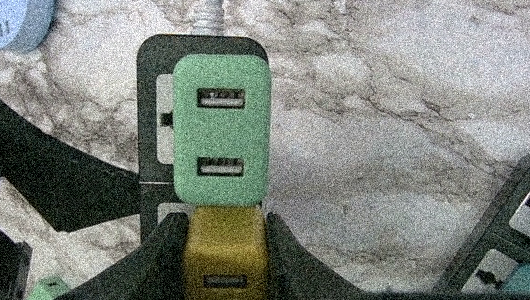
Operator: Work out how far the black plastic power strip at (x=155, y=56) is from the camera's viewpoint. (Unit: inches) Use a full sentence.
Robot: The distance between the lens and the black plastic power strip at (x=155, y=56) is 5.8in.
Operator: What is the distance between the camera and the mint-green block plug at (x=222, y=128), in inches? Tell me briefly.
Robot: The depth of the mint-green block plug at (x=222, y=128) is 4.2in.
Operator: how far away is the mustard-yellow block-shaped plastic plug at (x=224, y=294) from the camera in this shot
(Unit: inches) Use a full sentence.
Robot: Measured from the camera, the mustard-yellow block-shaped plastic plug at (x=224, y=294) is 4.3in away.
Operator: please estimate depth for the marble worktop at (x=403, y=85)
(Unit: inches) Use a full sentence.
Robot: The camera is separated from the marble worktop at (x=403, y=85) by 11.4in.
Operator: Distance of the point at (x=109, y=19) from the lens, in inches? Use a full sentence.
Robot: The distance between the lens and the point at (x=109, y=19) is 15.1in.
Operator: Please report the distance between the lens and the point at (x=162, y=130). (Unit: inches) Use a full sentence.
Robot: The camera's distance to the point at (x=162, y=130) comes out to 5.9in.
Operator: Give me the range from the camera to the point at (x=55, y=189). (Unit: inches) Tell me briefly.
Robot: The point at (x=55, y=189) appears at a camera distance of 7.9in.
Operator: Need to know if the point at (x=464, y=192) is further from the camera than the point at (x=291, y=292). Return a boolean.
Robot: true
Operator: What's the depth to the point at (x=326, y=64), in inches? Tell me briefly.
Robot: From the lens, the point at (x=326, y=64) is about 12.1in away.
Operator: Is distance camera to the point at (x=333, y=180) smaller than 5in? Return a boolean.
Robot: false
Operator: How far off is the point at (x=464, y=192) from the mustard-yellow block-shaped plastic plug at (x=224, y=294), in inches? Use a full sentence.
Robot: The straight-line distance between the mustard-yellow block-shaped plastic plug at (x=224, y=294) and the point at (x=464, y=192) is 8.6in.
